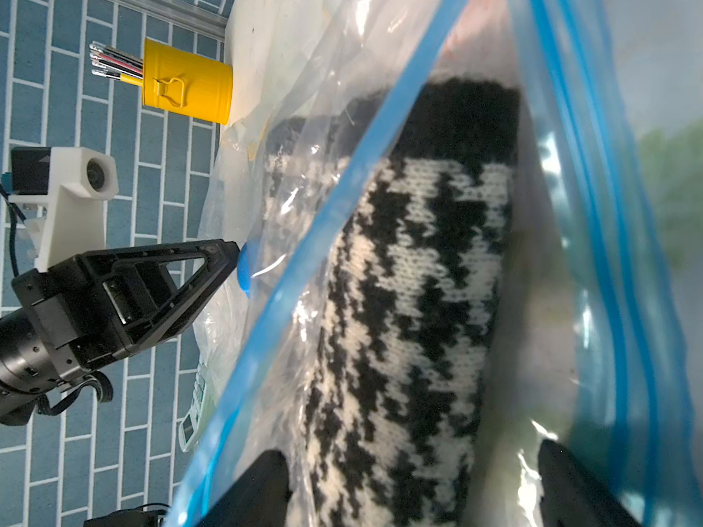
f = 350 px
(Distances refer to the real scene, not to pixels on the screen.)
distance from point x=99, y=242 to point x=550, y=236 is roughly 26.8 cm
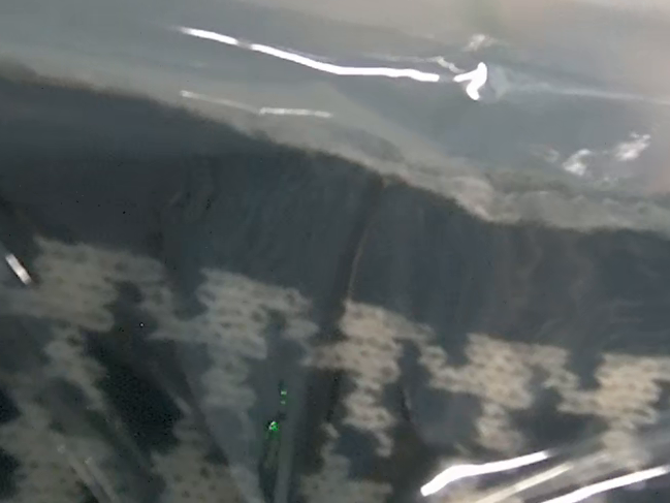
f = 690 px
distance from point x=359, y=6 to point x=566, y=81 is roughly 4.5 cm
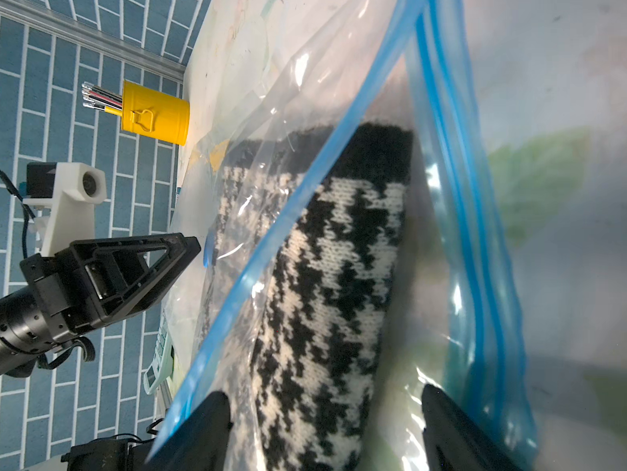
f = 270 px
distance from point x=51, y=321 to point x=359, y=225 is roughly 22.5 cm
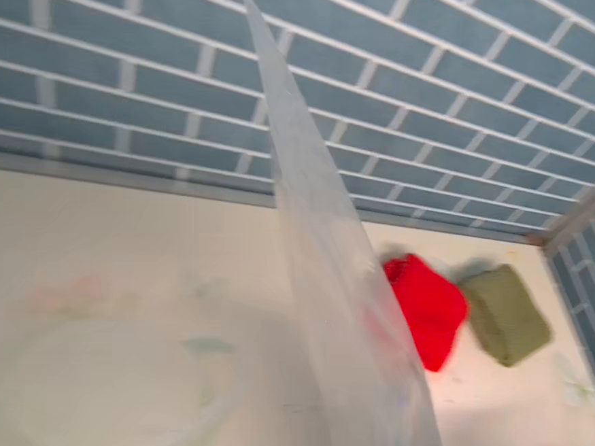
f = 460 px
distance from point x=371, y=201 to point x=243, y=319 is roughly 26.1 cm
